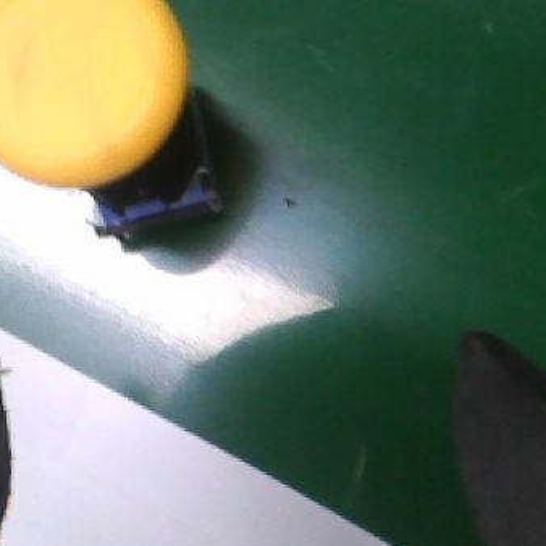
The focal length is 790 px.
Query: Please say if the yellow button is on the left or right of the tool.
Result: Left for the yellow button.
